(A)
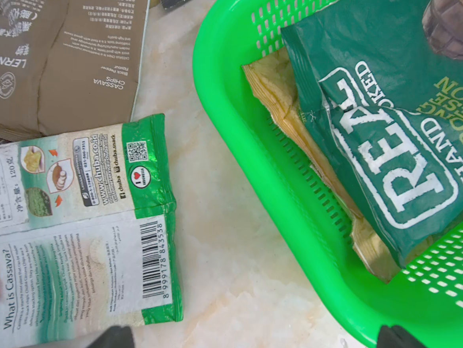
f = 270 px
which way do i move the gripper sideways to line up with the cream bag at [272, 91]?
right
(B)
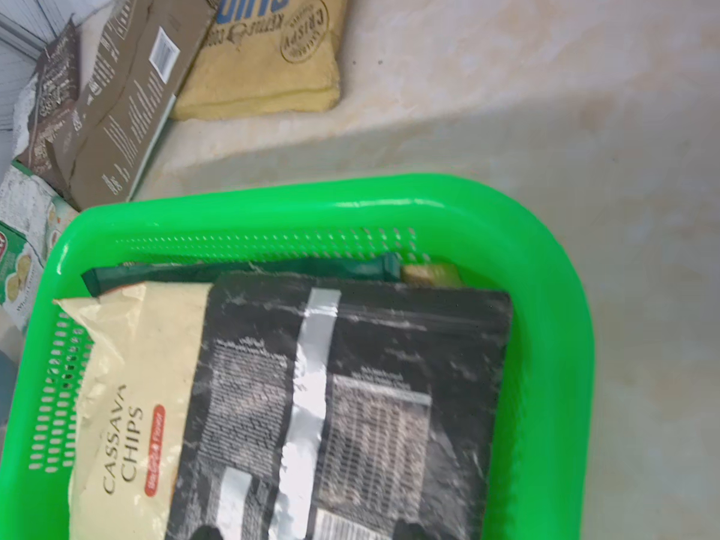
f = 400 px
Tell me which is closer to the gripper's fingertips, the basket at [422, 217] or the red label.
the basket
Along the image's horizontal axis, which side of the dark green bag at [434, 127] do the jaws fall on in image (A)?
left
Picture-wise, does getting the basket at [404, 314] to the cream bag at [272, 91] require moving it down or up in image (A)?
up
